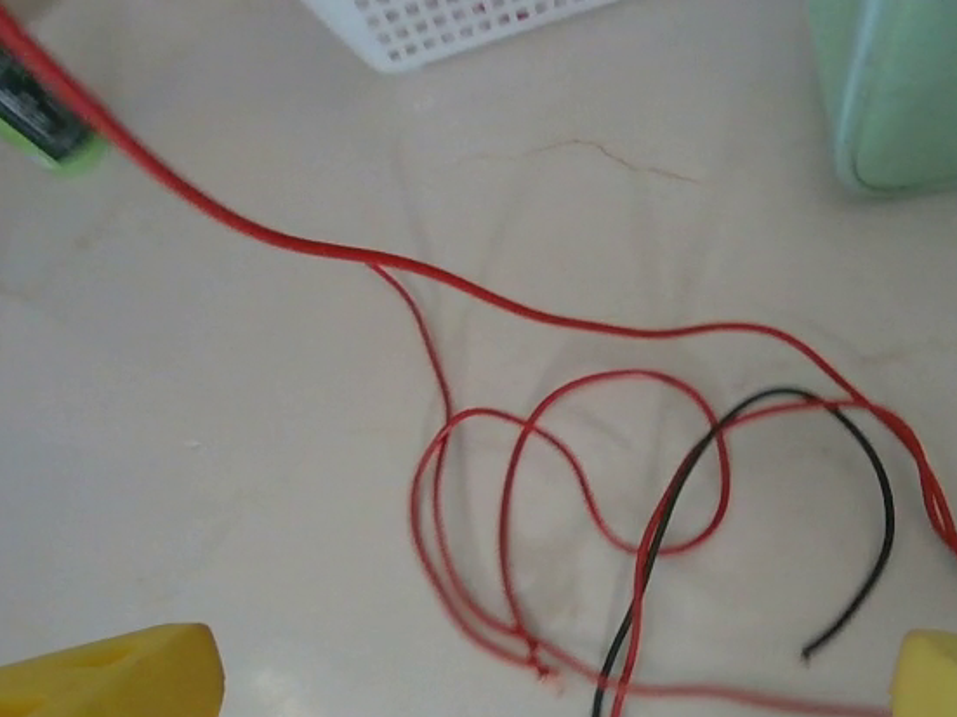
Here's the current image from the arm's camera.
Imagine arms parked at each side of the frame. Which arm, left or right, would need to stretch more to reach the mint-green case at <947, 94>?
left
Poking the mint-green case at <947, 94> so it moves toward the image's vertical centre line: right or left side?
right
